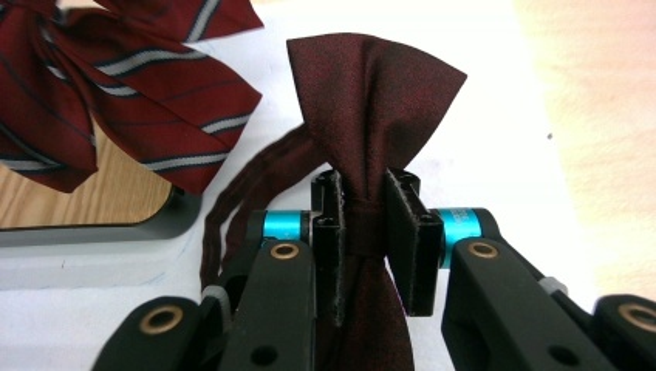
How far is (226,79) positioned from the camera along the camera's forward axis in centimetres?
15.7

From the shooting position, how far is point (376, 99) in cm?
8.6

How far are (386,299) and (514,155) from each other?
13.3cm

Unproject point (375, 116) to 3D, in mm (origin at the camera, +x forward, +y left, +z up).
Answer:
(85, -12, 17)

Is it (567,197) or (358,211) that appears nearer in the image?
(358,211)

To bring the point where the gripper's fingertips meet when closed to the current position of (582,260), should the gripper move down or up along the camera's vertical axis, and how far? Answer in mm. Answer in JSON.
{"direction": "down", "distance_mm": 28}

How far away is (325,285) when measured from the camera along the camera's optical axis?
0.247ft

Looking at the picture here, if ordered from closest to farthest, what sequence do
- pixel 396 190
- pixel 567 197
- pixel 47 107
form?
pixel 396 190
pixel 47 107
pixel 567 197

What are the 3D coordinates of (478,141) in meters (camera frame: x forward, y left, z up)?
(0.183, -0.082, 0.024)

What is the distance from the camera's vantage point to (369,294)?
8.4cm

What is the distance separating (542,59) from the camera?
22.3 centimetres

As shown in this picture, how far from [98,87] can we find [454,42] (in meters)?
0.194

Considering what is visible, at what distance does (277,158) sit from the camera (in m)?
0.190

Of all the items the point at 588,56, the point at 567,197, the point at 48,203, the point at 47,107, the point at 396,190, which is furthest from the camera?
the point at 588,56

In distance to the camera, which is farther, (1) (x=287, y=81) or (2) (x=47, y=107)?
(1) (x=287, y=81)

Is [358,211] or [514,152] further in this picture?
[514,152]

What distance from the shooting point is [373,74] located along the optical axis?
0.087m

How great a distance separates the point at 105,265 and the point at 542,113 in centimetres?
25.4

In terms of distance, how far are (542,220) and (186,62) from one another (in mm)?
178

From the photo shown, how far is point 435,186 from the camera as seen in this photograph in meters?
0.176

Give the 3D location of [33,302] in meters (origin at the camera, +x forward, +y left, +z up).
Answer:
(0.180, 0.159, -0.063)

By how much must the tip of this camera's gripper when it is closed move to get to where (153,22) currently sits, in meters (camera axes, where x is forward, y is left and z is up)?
(0.012, 0.074, 0.067)

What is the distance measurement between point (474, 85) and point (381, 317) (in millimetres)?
164

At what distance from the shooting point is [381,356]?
80mm

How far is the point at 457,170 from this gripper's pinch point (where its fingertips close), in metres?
0.089

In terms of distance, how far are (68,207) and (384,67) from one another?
19.7 centimetres

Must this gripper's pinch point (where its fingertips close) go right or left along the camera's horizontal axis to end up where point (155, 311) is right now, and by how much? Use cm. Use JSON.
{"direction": "left", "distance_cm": 3.6}
